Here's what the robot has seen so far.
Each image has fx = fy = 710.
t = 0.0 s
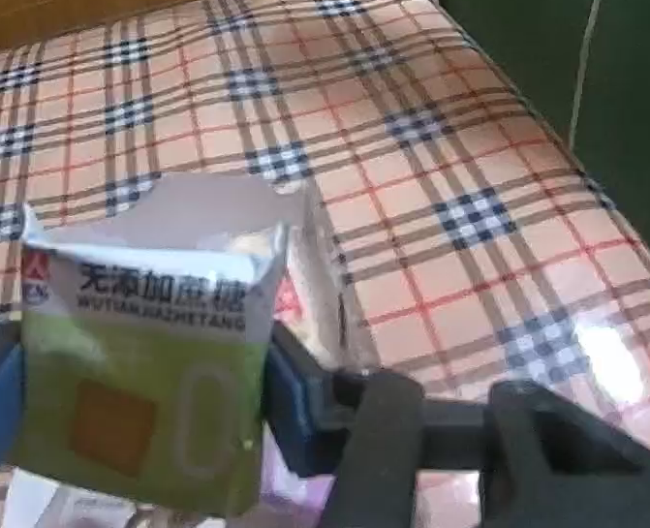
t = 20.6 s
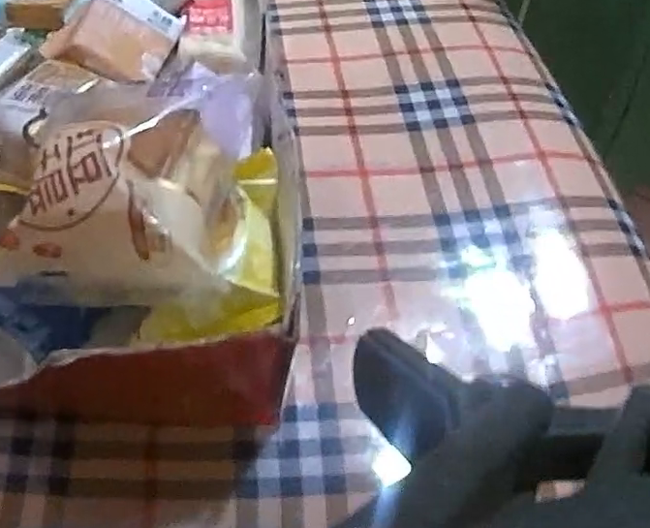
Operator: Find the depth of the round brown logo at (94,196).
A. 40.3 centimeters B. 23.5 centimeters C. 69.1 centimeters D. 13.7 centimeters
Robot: B
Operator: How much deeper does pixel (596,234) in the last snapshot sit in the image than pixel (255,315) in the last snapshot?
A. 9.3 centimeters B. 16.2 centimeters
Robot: A
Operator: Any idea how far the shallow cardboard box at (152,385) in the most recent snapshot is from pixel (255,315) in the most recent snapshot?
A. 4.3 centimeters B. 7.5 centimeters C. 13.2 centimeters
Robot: A
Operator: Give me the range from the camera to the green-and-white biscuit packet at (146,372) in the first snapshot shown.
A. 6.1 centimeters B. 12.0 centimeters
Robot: B
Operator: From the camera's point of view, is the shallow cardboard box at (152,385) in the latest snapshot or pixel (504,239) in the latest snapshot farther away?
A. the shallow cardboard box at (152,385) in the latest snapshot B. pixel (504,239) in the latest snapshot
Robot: B
